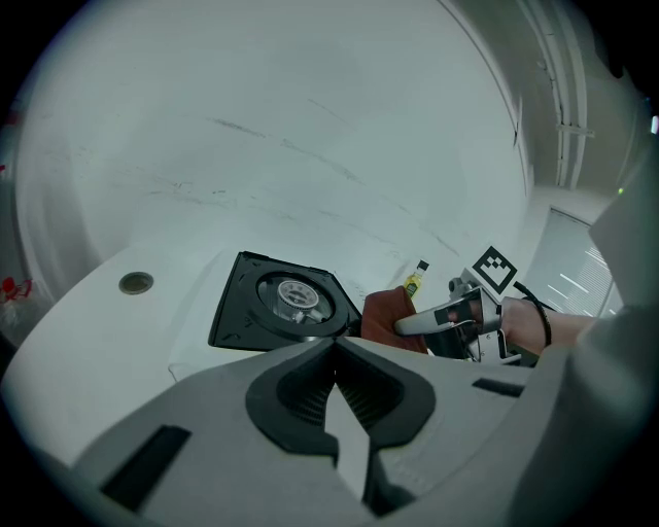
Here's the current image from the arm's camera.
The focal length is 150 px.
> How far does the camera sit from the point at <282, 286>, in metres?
approximately 0.244 metres
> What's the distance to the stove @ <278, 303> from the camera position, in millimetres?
approximately 211 millimetres
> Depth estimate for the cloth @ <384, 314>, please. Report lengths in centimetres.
approximately 22.0 centimetres
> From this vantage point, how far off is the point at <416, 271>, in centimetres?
approximately 49.3 centimetres
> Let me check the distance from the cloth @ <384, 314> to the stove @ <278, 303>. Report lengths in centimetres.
approximately 15.6 centimetres
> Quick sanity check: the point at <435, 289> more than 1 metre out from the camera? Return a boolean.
false
